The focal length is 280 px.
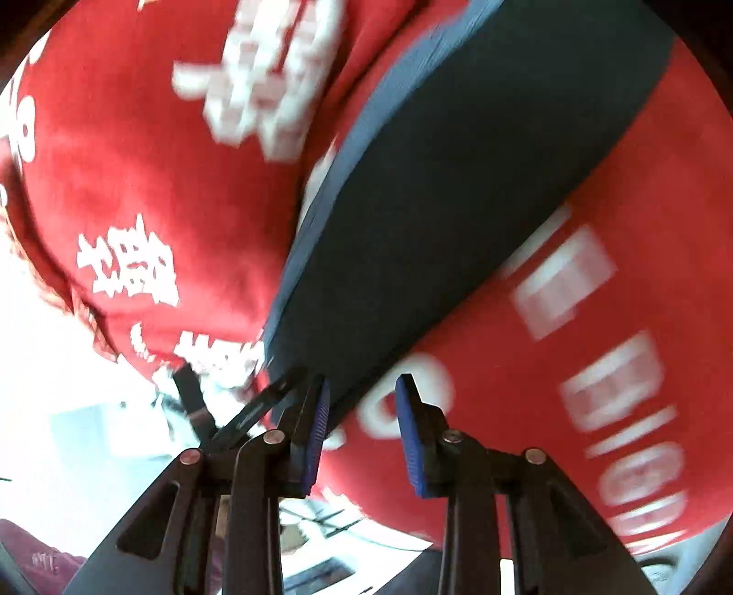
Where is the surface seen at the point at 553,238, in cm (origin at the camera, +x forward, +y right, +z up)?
(12.8, 11.1, 4.1)

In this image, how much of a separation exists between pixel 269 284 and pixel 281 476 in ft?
1.410

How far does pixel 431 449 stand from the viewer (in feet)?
0.239

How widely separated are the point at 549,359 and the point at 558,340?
1.4 cm

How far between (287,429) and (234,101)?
0.922 feet

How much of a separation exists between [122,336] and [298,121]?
761 mm

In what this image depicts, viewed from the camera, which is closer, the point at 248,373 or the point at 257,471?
the point at 257,471

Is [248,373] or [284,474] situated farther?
[248,373]

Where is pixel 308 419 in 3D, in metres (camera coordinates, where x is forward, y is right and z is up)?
(0.092, -0.018, -0.038)

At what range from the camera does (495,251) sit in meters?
0.157

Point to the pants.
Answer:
[458,192]

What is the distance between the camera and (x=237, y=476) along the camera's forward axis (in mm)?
60

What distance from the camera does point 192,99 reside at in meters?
0.182

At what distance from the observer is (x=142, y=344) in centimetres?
64.2

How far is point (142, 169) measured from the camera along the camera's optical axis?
236 mm

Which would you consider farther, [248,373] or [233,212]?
[248,373]

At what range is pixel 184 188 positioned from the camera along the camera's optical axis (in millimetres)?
269

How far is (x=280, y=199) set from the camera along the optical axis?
0.317 m
